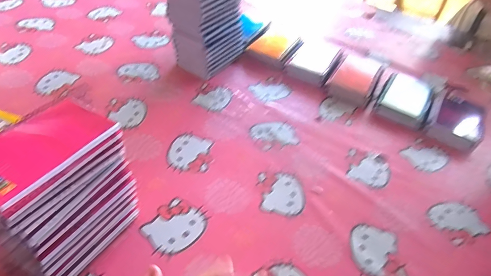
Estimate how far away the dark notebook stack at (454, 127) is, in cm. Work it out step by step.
Endpoints: (429, 114), (484, 133)
Physical size ≈ 11.5 cm
Size in the image = √((484 − 429)² + (133 − 114)²) = 58 px
Focal length ≈ 360 px
Depth = focal length × physical size / size in the image = 360 × 11.5 / 58 = 71.4 cm
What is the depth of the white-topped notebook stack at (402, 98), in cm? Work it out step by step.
Endpoints: (380, 93), (428, 112)
Physical size ≈ 10.6 cm
Size in the image = √((428 − 380)² + (112 − 93)²) = 52 px
Depth = focal length × physical size / size in the image = 360 × 10.6 / 52 = 73.4 cm
